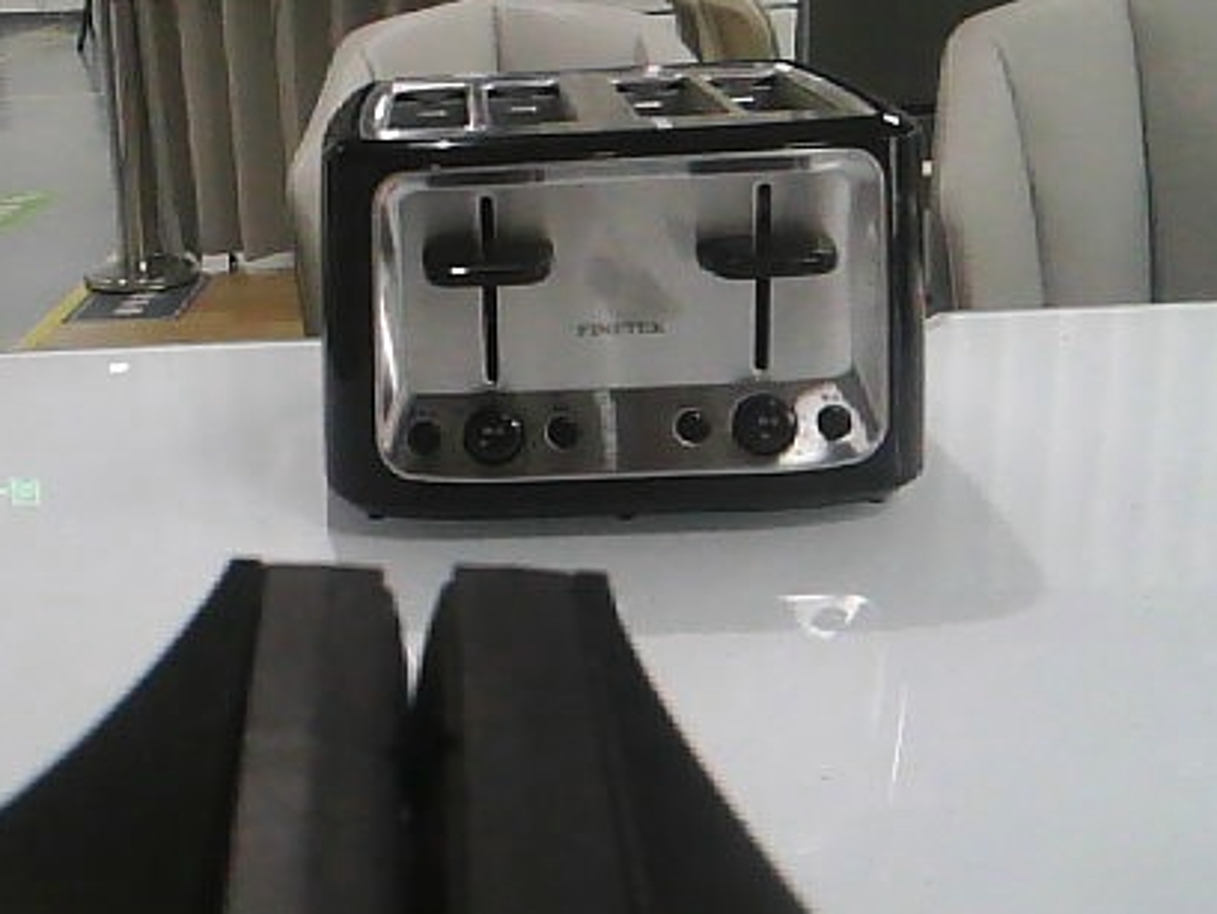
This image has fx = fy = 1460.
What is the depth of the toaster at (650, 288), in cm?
62.1
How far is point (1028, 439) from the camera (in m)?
0.733
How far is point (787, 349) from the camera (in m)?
0.626
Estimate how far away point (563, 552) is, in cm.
62.8
